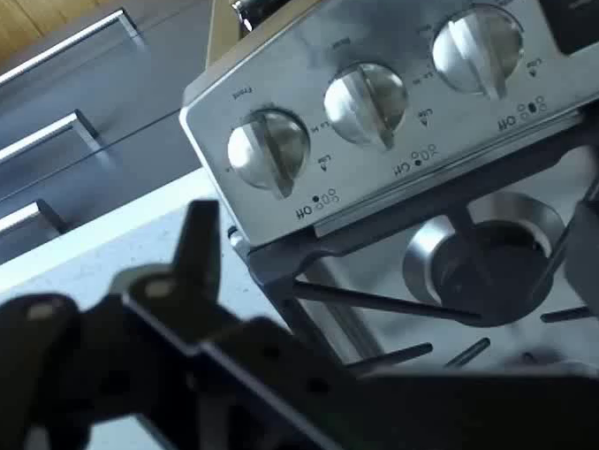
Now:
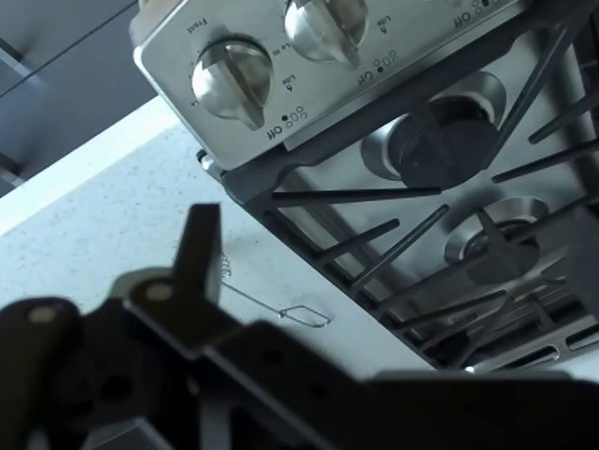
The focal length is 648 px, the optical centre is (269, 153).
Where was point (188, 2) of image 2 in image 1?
[238, 69]
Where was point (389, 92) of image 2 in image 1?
[427, 191]
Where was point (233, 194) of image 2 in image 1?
[255, 274]
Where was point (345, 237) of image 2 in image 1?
[372, 354]
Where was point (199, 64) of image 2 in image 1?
[238, 130]
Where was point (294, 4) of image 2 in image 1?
[336, 83]
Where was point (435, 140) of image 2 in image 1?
[480, 263]
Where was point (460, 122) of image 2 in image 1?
[508, 247]
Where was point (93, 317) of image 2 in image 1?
on the gripper
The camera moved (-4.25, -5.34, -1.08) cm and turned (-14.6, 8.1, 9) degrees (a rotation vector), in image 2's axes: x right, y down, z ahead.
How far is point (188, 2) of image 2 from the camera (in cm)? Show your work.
In image 1: (238, 69)
Lens distortion: small
With the camera's turn undone = (238, 69) rotated by (14.6, -8.1, -9) degrees = (112, -97)
Disparity in y = -97 - 2 = -99 px
Pixels from centre = -97 - 153 = -250 px
Depth = (focal length * move down - pixels from centre * move ahead) / disparity = (648 * (-5.34) - (-250) * (-1.08)) / (-99) = (-3460.32 - 270) / (-99) = -3730.32 / (-99) = 37.7 cm
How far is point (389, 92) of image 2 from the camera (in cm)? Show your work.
In image 1: (427, 191)
Lens distortion: small
With the camera's turn undone = (427, 191) rotated by (14.6, -8.1, -9) degrees = (326, 7)
Disparity in y = 7 - 92 = -85 px
Pixels from centre = 7 - 153 = -146 px
Depth = (focal length * move down - pixels from centre * move ahead) / disparity = (648 * (-5.34) - (-146) * (-1.08)) / (-85) = (-3460.32 - 157.68) / (-85) = -3618 / (-85) = 42.6 cm
